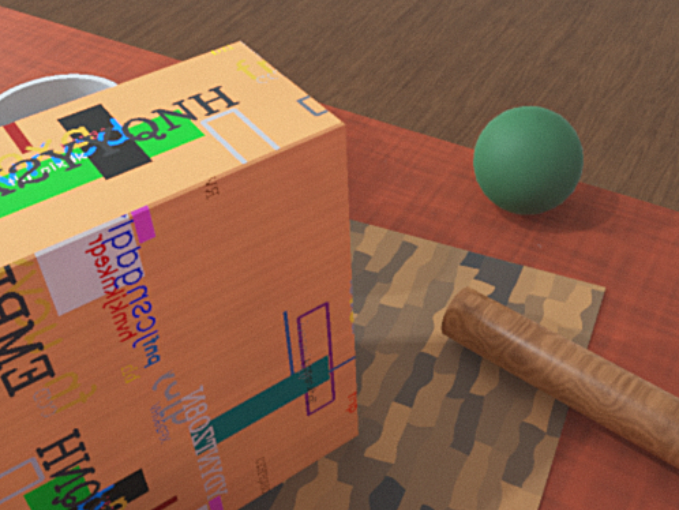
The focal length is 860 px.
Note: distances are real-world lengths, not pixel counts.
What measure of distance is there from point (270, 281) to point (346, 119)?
0.277 meters

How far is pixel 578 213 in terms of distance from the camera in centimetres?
45.8

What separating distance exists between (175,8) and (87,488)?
7.773 ft

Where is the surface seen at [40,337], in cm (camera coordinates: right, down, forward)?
(-7.9, 2.2, 23.0)

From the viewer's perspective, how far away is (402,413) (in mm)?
366

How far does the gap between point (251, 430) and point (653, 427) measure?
0.155 m

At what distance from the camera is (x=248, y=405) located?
0.302 metres

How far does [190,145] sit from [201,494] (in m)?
0.138

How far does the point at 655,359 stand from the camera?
0.384 m

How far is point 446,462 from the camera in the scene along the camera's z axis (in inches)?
13.68

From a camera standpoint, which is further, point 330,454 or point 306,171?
point 330,454

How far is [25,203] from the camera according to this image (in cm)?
22.9

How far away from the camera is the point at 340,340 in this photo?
312 mm

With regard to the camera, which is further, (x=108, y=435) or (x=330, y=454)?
(x=330, y=454)

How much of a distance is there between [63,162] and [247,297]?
6.8cm

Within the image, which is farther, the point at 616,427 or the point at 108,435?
the point at 616,427

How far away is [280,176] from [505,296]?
19.7 cm

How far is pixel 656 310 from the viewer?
15.96 inches

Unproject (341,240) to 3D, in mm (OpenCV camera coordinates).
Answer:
(1, -5, 280)

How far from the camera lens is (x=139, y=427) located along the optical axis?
27.4 centimetres

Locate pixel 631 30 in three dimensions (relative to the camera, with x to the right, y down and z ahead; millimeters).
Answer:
(791, -607, 2293)
